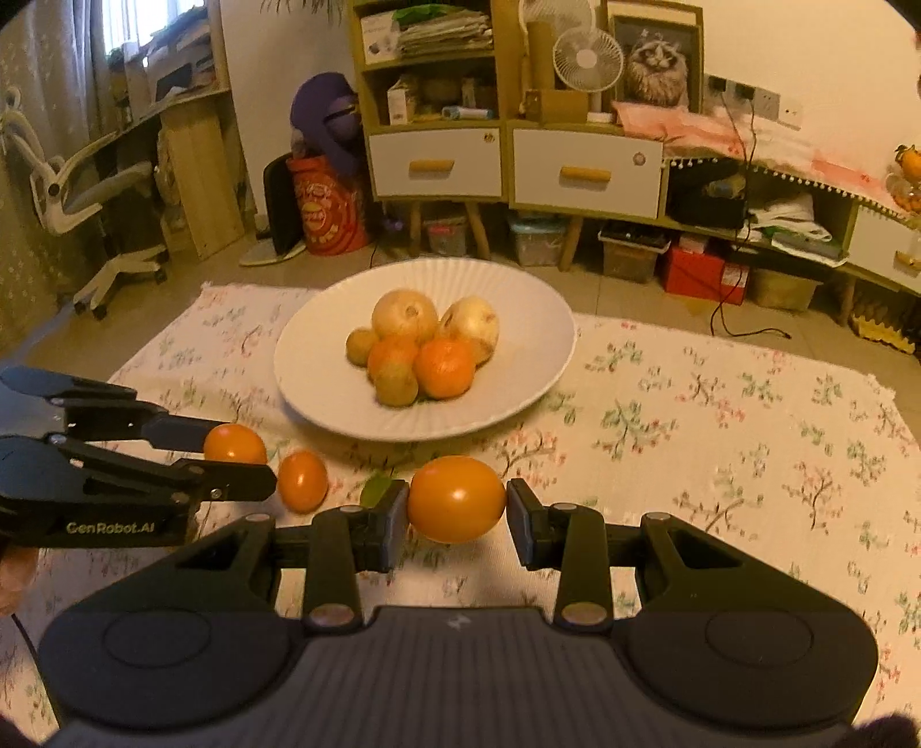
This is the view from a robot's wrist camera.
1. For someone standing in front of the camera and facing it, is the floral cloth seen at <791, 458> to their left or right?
left
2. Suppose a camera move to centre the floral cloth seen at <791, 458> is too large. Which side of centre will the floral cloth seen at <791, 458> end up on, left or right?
left
